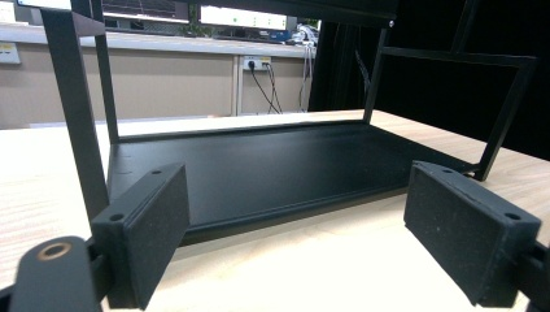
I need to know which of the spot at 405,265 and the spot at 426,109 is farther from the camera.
the spot at 426,109

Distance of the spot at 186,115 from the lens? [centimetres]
151.0 cm

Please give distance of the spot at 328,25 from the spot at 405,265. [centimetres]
127.9 cm

